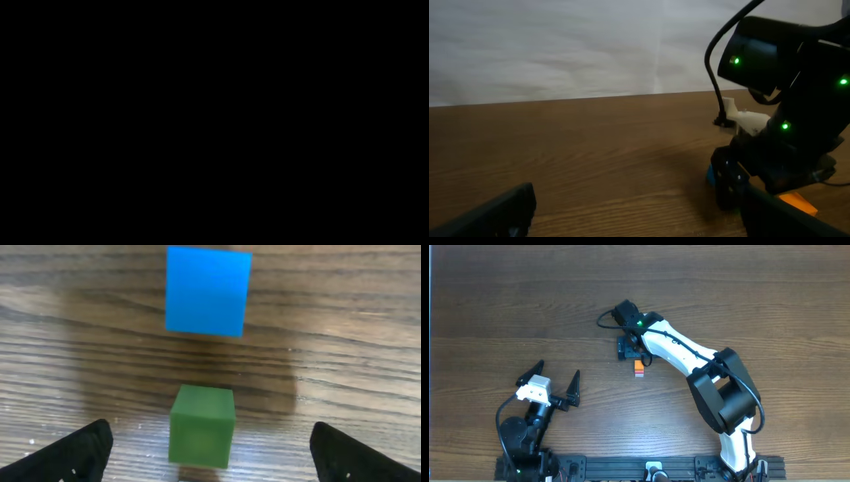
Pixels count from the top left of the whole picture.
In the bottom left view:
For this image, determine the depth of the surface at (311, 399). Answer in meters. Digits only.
0.110
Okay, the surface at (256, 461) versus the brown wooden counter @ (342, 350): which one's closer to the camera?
brown wooden counter @ (342, 350)
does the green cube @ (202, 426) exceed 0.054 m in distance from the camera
yes
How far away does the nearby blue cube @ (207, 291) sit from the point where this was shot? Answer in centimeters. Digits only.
7.3
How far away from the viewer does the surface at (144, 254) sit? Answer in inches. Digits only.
3.7
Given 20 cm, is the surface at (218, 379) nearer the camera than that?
yes
